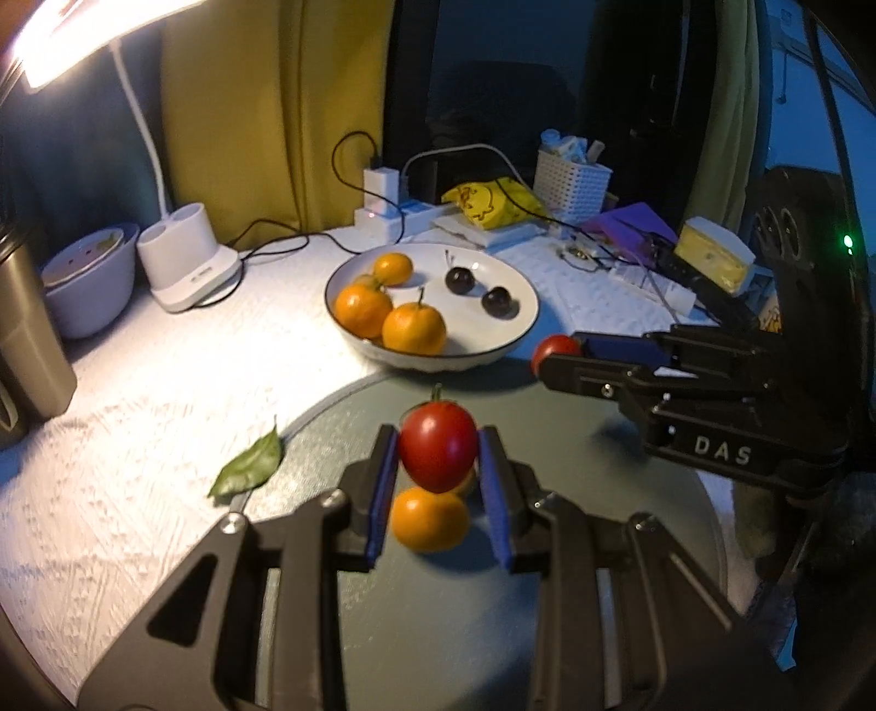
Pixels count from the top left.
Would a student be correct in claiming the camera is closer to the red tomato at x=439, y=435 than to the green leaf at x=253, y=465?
yes

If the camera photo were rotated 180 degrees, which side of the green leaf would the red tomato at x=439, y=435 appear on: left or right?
left

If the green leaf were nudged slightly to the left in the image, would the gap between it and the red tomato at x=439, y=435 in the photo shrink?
no

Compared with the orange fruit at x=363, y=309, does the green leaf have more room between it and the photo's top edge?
yes

